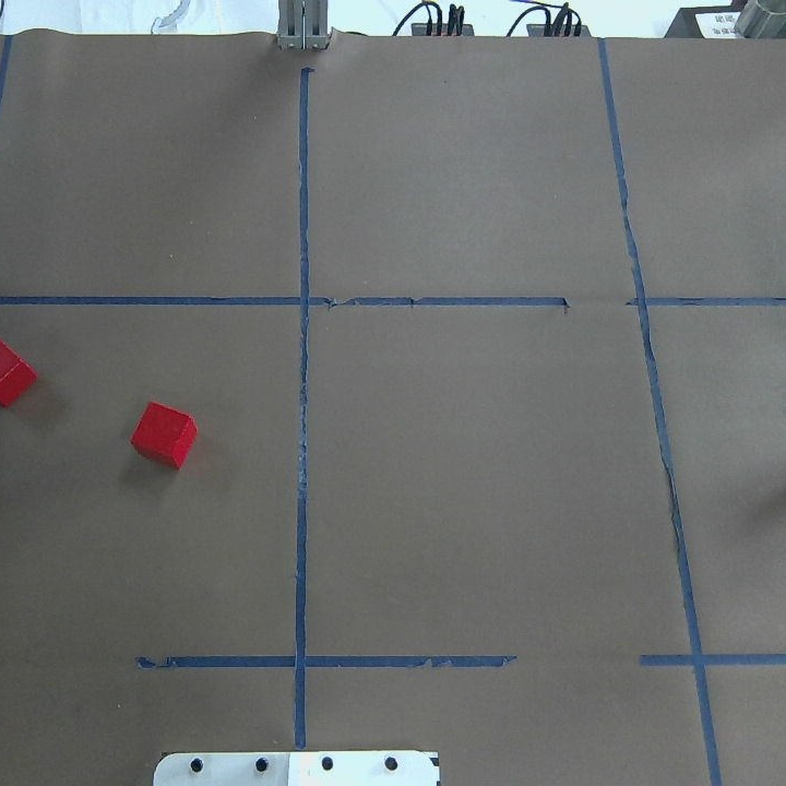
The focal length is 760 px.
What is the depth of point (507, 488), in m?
0.82
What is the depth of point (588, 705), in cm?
74.2
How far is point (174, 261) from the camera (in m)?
0.92
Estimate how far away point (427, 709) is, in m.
0.74
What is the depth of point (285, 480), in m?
0.82
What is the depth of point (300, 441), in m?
0.83
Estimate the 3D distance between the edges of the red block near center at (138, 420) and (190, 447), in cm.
6.2
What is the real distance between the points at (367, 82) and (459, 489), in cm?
56.1
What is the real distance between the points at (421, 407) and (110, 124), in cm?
54.3
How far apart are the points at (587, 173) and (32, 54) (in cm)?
74.3
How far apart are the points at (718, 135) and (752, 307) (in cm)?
24.6
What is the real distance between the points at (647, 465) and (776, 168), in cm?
45.2
